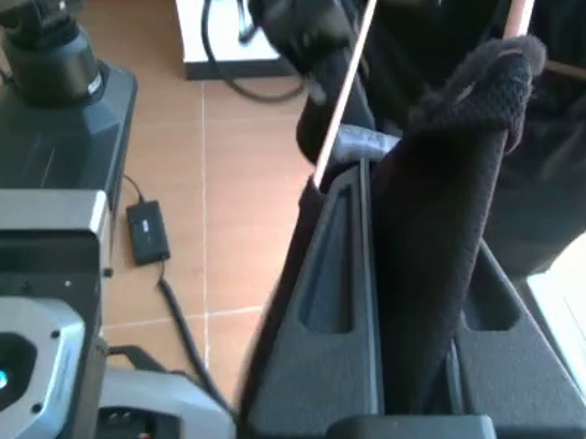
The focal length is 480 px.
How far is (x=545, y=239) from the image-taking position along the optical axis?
56.8 cm

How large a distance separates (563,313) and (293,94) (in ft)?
4.165

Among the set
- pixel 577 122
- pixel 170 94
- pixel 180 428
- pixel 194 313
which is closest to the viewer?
pixel 577 122

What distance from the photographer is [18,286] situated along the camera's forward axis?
0.470 m

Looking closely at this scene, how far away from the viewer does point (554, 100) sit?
0.512 meters

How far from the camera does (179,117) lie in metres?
1.826

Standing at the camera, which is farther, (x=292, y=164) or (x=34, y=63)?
(x=292, y=164)

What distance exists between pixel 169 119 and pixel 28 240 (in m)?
1.411

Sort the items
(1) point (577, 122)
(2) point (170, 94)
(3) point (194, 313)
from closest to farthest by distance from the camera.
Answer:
(1) point (577, 122) < (3) point (194, 313) < (2) point (170, 94)

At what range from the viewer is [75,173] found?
1.721ft

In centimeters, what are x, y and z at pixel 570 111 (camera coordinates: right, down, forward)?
(31.7, -12.3, 50.0)

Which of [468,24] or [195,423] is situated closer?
[468,24]

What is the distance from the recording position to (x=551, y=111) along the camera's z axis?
51.8 cm

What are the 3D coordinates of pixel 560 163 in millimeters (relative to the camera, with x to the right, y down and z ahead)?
(313, -66, 517)

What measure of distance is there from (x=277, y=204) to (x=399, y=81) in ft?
3.270

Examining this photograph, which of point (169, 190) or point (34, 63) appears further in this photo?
point (169, 190)

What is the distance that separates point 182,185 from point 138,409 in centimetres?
81.7

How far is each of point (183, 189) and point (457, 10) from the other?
4.032 ft

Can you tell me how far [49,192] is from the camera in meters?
0.506

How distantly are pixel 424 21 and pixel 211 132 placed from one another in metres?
1.321

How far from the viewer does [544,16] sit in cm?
48.2

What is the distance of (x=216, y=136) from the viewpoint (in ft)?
5.803

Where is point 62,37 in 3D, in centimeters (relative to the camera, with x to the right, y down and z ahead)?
(-24.1, -19.4, 52.8)
